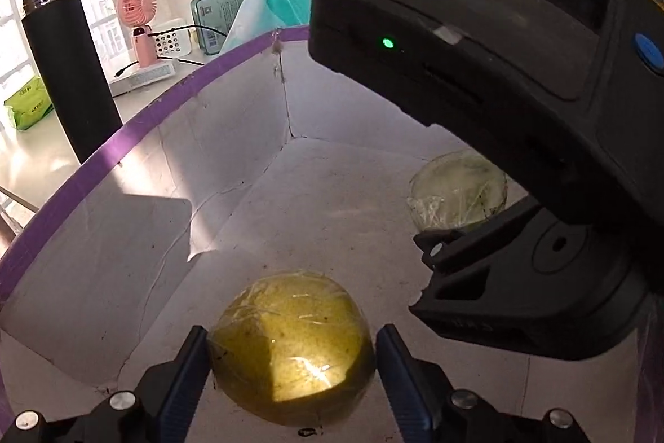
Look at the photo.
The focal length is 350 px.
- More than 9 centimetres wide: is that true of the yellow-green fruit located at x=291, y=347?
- No.
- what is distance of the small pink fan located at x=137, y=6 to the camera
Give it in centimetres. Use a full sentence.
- In this image, the depth of the small pink fan located at x=137, y=6 is roughly 48.4 centimetres.
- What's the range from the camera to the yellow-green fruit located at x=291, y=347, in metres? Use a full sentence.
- The yellow-green fruit located at x=291, y=347 has a depth from the camera of 0.099 metres.
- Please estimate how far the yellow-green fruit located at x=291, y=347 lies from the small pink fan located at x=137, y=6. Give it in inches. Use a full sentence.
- The distance separating the yellow-green fruit located at x=291, y=347 and the small pink fan located at x=137, y=6 is roughly 26.6 inches.
